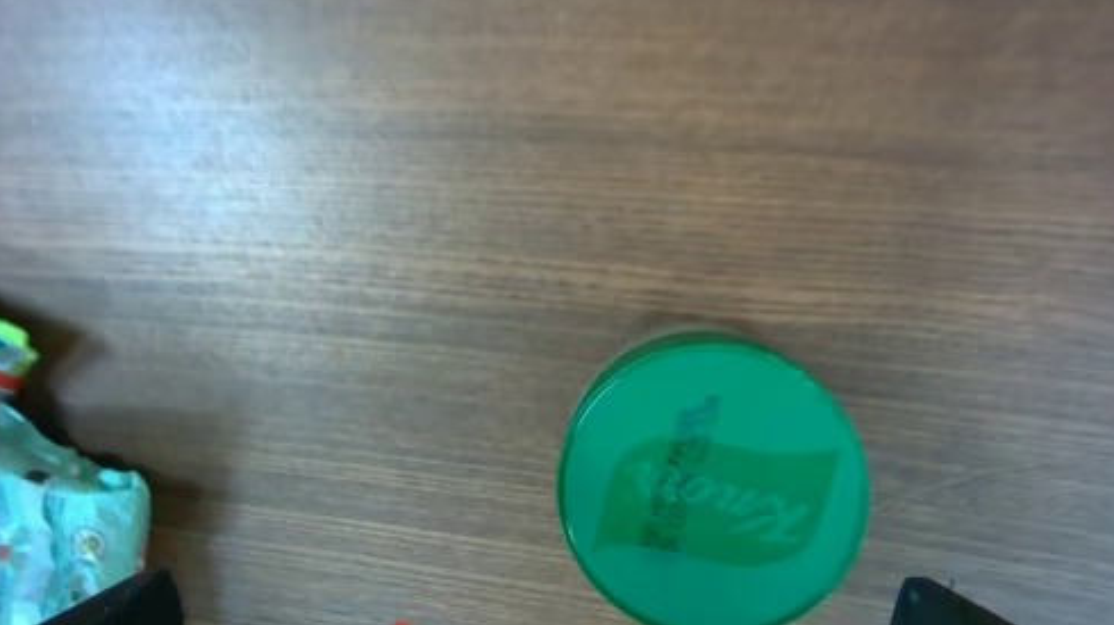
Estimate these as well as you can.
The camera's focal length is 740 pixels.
Please work out how wide the green lid is. Measure in cm. Format: JSON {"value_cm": 6.4}
